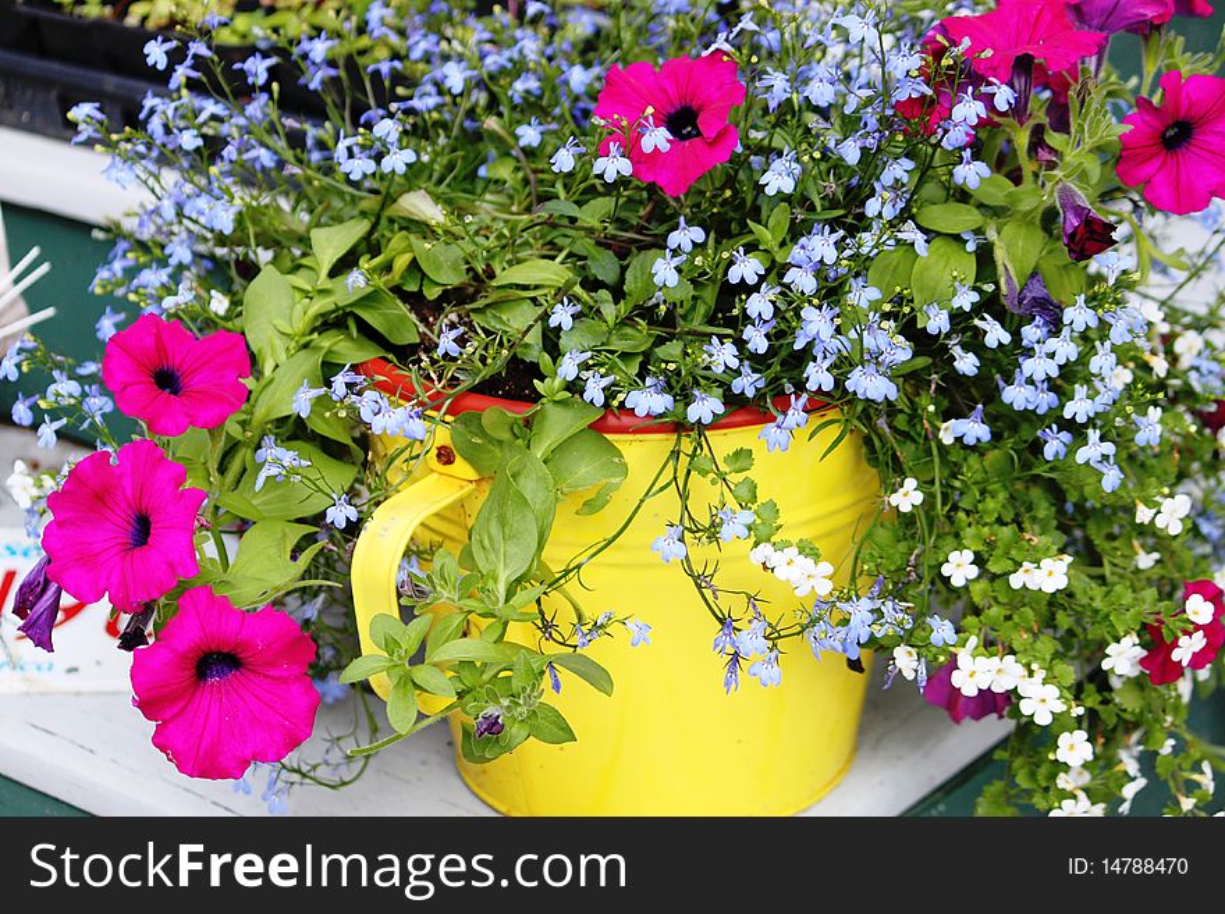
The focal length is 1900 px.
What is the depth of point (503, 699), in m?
0.694
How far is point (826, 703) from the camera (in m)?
0.852
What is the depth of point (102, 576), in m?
0.684
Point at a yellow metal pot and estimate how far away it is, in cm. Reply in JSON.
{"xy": [678, 665], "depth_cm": 79.5}
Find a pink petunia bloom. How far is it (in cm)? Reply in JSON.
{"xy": [226, 686], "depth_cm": 69.1}
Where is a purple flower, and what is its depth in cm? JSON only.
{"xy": [38, 605], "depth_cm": 73.1}
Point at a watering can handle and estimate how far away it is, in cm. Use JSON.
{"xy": [391, 550], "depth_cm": 71.2}
